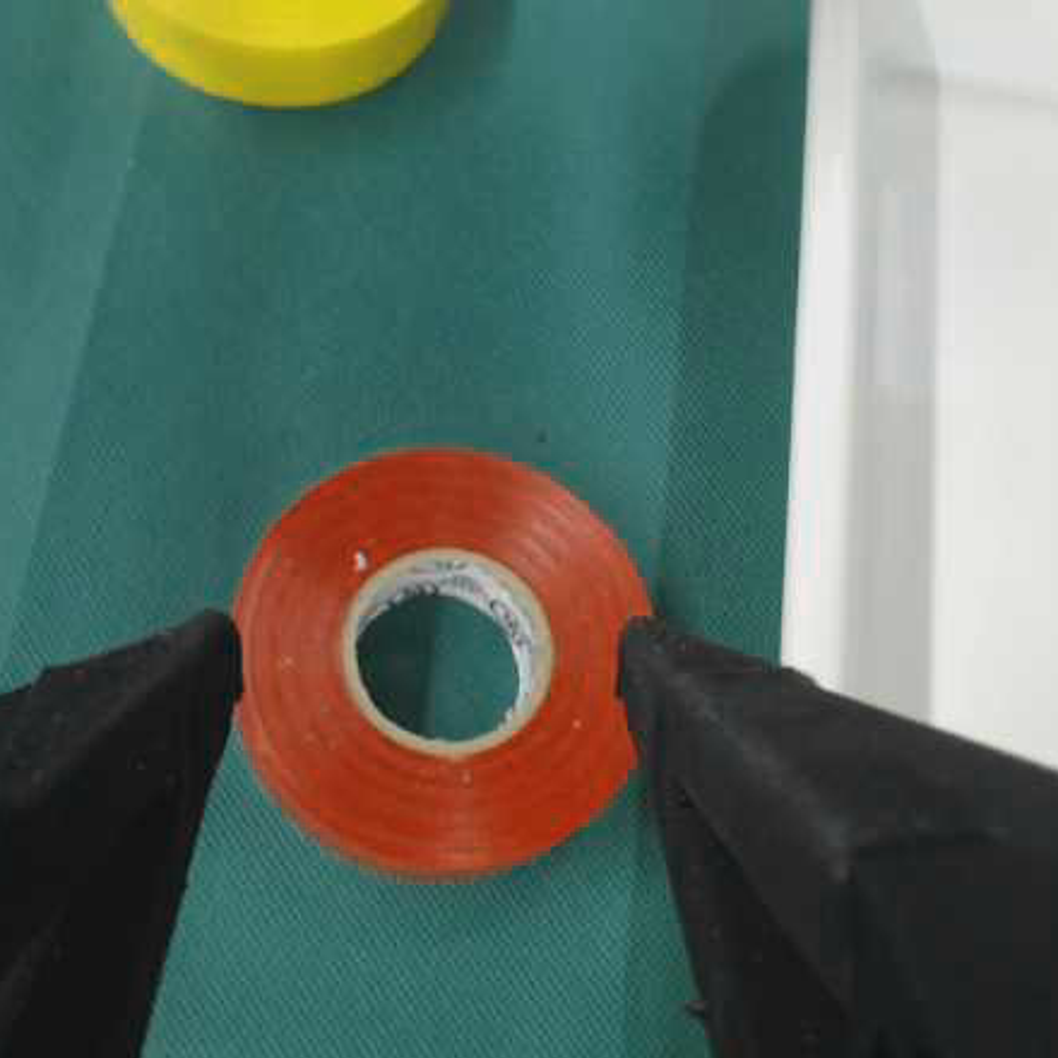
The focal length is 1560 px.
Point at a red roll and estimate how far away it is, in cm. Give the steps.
Location: (482, 530)
Opposite edges: (442, 450), (442, 878)
Apparent size = 878 − 450 = 428 px
Actual size ≈ 7.5 cm
Depth = focal length × actual size / apparent size = 1560 × 7.5 / 428 = 27.3 cm
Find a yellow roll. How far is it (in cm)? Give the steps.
Location: (284, 54)
Opposite edges: (147, 52), (419, 52)
Apparent size = 419 − 147 = 272 px
Actual size ≈ 5.5 cm
Depth = focal length × actual size / apparent size = 1560 × 5.5 / 272 = 31.5 cm
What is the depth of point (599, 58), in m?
0.332
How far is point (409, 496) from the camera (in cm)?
27.6
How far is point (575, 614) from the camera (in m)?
0.273
